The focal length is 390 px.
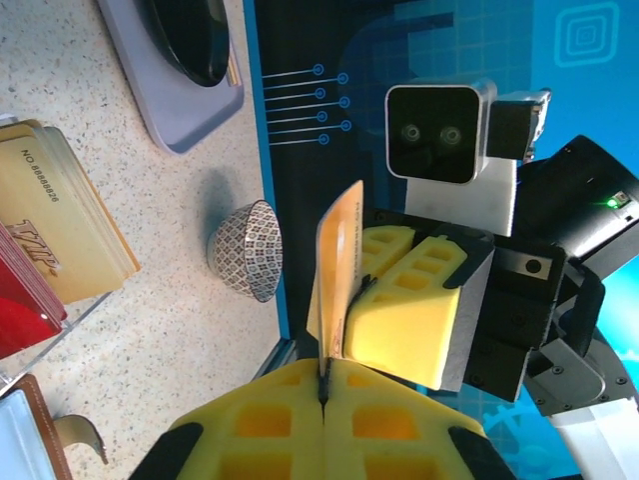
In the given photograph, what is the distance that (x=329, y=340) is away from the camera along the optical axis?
0.097 metres

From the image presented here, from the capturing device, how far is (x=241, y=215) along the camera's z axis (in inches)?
16.61

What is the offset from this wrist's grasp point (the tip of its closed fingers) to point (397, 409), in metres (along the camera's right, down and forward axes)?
(0.013, -0.004, -0.025)

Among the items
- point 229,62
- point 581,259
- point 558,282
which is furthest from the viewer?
point 229,62

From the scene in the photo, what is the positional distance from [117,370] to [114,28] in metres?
0.270

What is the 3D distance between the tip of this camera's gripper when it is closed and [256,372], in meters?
0.509

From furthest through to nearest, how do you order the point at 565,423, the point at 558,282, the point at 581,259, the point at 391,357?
1. the point at 565,423
2. the point at 581,259
3. the point at 558,282
4. the point at 391,357

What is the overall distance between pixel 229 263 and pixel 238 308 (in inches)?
5.03

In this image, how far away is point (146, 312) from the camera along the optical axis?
1.125 feet

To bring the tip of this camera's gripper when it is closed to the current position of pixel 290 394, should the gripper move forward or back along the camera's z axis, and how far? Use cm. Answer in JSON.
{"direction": "back", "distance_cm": 2.1}

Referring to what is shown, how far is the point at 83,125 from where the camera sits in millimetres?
282

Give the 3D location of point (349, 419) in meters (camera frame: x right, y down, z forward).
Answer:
(0.005, 0.030, 0.064)

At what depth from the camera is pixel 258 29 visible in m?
0.642

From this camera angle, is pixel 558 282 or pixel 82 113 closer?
pixel 558 282

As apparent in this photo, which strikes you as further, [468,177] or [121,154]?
[121,154]

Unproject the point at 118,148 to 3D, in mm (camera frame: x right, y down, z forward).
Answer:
(-164, -74, 316)

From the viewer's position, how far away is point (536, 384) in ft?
0.800

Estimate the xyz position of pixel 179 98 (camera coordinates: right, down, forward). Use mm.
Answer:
(-142, -143, 393)

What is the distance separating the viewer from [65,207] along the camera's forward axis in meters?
0.178

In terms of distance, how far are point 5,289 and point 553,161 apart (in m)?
0.283

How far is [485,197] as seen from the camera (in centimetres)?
17.3

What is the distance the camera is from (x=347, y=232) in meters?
0.105

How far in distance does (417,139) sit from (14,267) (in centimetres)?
18.6

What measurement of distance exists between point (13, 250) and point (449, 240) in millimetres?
186

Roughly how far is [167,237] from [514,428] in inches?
25.14

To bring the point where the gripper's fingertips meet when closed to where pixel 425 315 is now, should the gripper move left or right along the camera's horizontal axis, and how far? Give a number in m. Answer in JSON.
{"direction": "right", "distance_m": 0.031}
